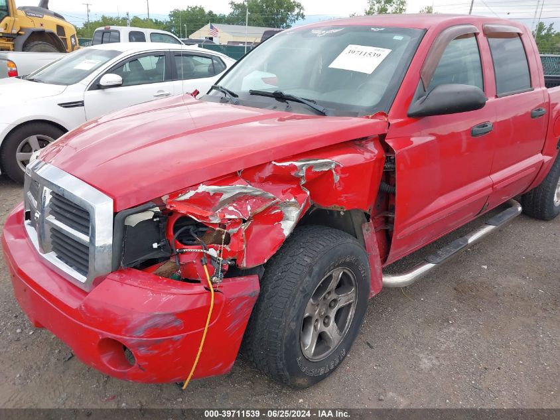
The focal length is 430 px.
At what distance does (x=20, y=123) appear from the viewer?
496 cm

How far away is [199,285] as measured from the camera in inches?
66.4

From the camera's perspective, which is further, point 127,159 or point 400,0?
point 400,0

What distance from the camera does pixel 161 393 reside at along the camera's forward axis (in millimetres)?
2221

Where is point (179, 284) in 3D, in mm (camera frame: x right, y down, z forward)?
(-390, 291, 1677)

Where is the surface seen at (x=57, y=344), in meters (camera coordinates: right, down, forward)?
(-1.30, 0.79, 2.53)

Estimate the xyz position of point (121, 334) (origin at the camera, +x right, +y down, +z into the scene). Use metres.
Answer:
(-0.58, 0.45, 1.57)

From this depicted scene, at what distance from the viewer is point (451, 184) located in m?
2.82

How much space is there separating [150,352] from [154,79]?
5298mm

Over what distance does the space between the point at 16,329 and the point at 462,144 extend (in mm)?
3006

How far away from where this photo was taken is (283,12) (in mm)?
75751

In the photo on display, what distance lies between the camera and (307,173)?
1975 mm

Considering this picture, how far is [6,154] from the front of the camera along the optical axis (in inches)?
194

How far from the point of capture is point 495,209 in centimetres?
477

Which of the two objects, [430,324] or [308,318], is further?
[430,324]

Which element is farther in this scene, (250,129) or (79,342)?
(250,129)

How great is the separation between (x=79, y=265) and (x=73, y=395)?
32.9 inches

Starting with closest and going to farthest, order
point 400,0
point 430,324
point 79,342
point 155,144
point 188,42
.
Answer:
point 79,342 < point 155,144 < point 430,324 < point 188,42 < point 400,0

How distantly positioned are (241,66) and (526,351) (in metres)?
2.79

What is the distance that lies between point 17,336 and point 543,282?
3.80 meters

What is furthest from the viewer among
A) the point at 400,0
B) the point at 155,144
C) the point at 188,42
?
the point at 400,0

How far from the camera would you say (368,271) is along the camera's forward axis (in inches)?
93.7

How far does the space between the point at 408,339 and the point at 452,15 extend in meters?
2.19
